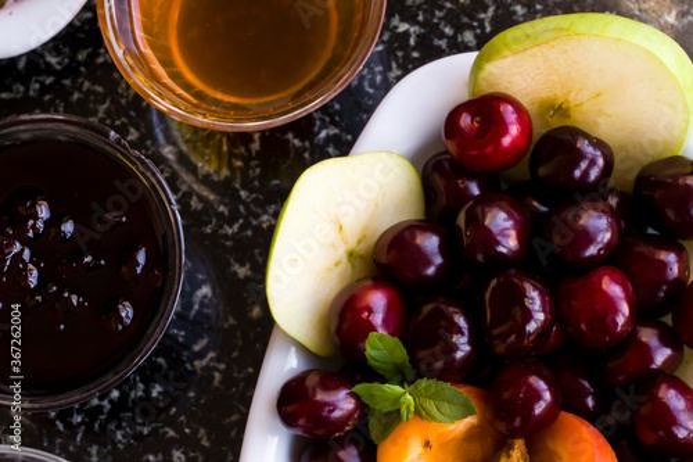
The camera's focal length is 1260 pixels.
real distance the mint sprig located at column 405, row 391 to the dark cherry located at column 488, row 132 ... 7.6 cm.
the mint sprig located at column 405, row 391 width ... 3.0 cm.
the mint leaf located at column 440, row 401 - width ... 1.1 cm.
viewer distance to the mint leaf located at column 440, row 401 ... 33.8 cm.
grip width for the dark cherry located at column 488, row 132 ... 2.5 cm.
the dark cherry located at column 488, row 132 depth (from camera) ... 35.5 cm.
